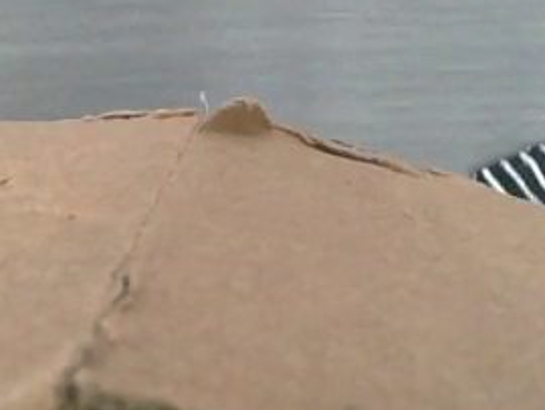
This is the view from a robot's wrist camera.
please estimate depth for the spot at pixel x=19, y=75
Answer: 41.3 cm
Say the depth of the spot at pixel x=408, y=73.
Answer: 39.5 cm
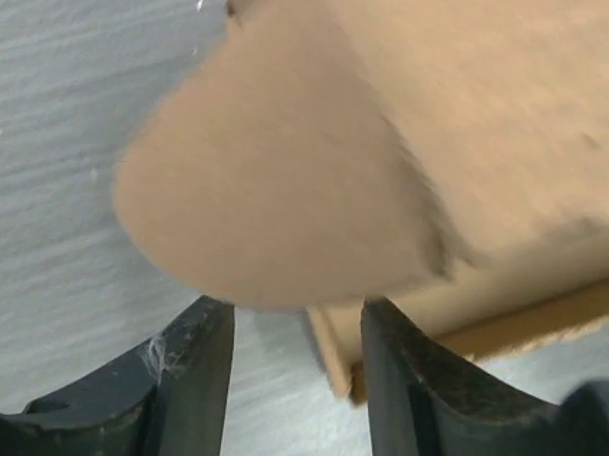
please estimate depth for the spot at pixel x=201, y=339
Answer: 10.8 cm
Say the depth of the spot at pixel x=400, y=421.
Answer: 9.5 cm
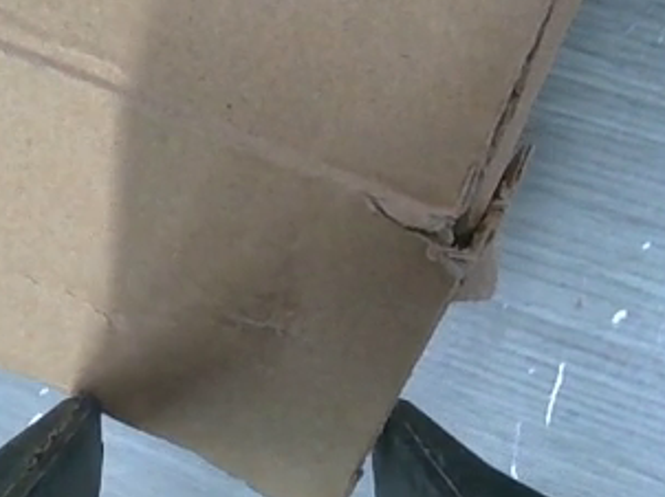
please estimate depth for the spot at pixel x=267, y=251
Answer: 12.3 cm
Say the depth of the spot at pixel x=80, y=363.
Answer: 14.0 cm
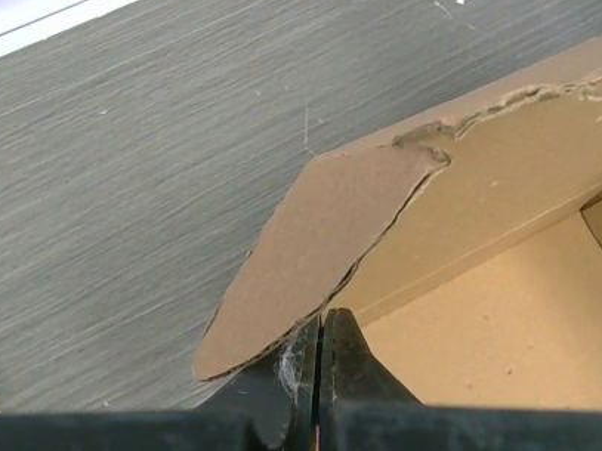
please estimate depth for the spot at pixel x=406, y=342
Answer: 36.1 cm
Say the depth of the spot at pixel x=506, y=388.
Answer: 36.1 cm
